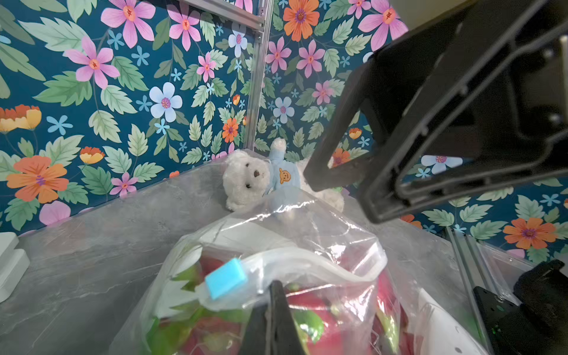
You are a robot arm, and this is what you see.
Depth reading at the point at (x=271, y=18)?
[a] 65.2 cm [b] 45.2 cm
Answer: a
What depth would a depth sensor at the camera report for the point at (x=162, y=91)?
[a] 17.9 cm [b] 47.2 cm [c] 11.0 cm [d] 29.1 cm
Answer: b
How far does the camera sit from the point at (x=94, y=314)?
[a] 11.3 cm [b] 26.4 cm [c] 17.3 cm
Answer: b
